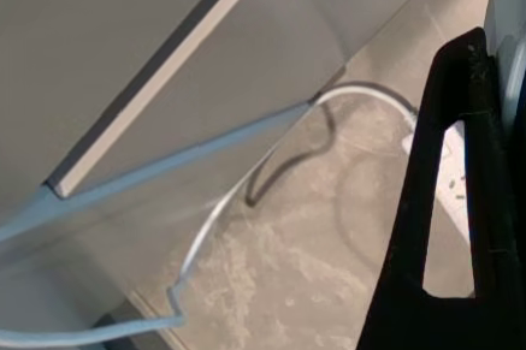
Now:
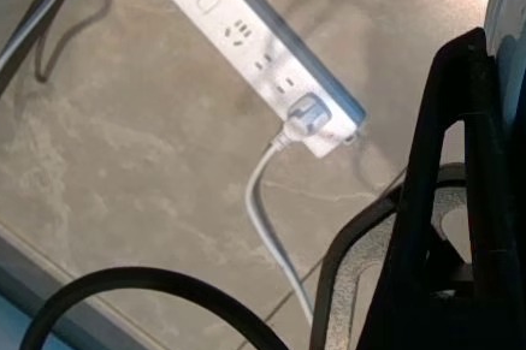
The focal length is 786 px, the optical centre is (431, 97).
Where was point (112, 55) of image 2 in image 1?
[325, 190]
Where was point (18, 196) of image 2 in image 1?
[200, 313]
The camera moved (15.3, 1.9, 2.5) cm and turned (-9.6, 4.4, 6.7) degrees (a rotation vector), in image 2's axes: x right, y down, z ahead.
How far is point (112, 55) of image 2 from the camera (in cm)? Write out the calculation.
Match in image 1: (325, 190)
Lens distortion: small
Without the rotation = (325, 190) rotated by (9.6, -4.4, -6.7) degrees = (268, 74)
Shift in x = 268 − 112 = 156 px
Pixels from centre = 268 − 431 = -163 px
Depth = (focal length × move right − pixels from centre × move ahead) / shift = (786 × 15.3 − (-163) × 2.5) / 156 = (12025.8 − (-407.5)) / 156 = 12433.3 / 156 = 79.7 cm
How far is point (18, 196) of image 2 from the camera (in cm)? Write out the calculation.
Match in image 1: (200, 313)
Lens distortion: small
Without the rotation = (200, 313) rotated by (9.6, -4.4, -6.7) degrees = (161, 208)
Shift in x = 161 − 18 = 143 px
Pixels from centre = 161 − 431 = -270 px
Depth = (focal length × move right − pixels from centre × move ahead) / shift = (786 × 15.3 − (-270) × 2.5) / 143 = (12025.8 − (-675)) / 143 = 12700.8 / 143 = 88.8 cm
